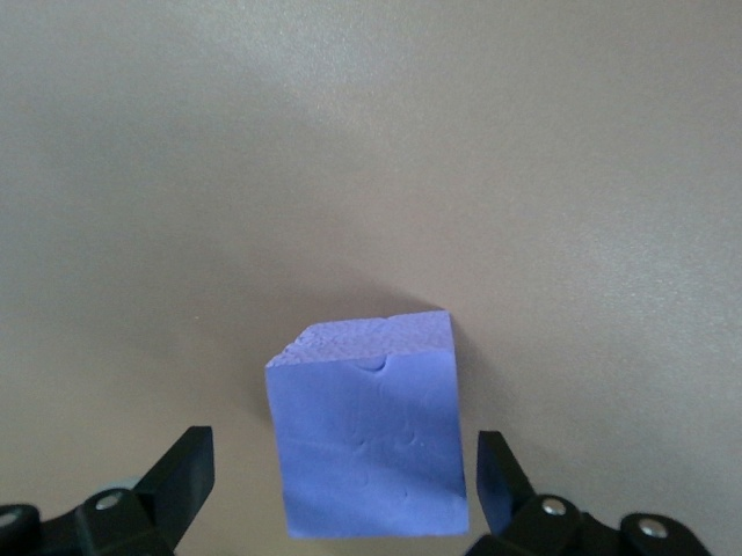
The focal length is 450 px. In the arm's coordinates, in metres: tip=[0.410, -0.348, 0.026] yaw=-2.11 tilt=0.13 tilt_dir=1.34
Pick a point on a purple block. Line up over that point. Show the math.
Purple block: pixel (369, 434)
Going straight down, the gripper lands at: (346, 452)
Offset right in the image ≈ 0.013 m
Offset up in the image ≈ 0.019 m
Image right, in the arm's axes = (cos(yaw), sin(yaw)) = (cos(-2.11), sin(-2.11)) = (-0.513, -0.858)
Image up, in the arm's axes = (-sin(yaw), cos(yaw)) = (0.858, -0.513)
Move = offset right × image right + offset up × image up = 0.013 × (-0.513, -0.858) + 0.019 × (0.858, -0.513) = (0.010, -0.021) m
Target = tip + move = (0.410, -0.348) + (0.010, -0.021) = (0.420, -0.369) m
Distance to move = √(0.010² + (-0.021)²) = 0.023 m
Lined up to begin with (within 0.02 m)? 0.023 ≥ 0.02, so no
